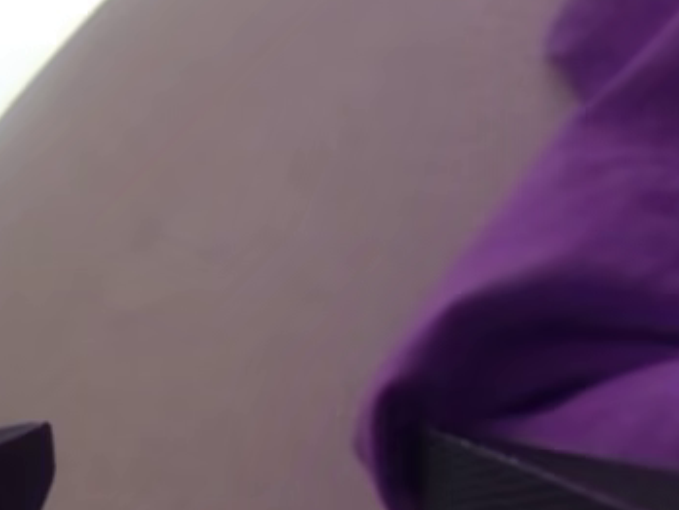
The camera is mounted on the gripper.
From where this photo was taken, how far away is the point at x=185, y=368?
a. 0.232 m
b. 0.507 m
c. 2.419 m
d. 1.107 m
a
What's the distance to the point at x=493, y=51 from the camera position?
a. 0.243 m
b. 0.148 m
a
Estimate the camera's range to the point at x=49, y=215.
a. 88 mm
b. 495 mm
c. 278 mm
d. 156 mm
c
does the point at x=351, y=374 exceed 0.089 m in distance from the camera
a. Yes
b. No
a
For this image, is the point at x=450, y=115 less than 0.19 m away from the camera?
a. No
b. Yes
a
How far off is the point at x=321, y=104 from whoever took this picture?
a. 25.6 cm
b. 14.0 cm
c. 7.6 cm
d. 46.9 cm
a
